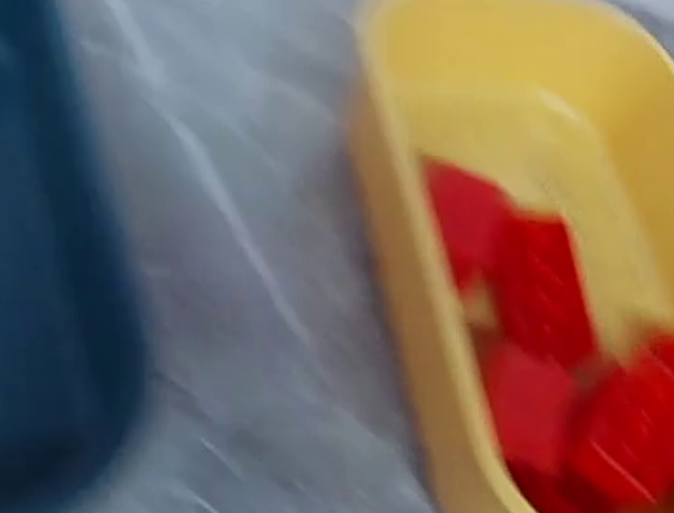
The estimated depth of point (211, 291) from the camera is 29.5 cm.
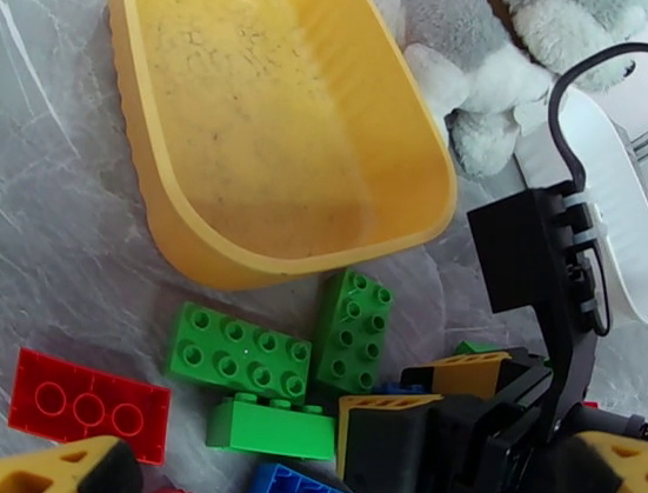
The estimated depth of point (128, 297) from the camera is 21.0 cm.
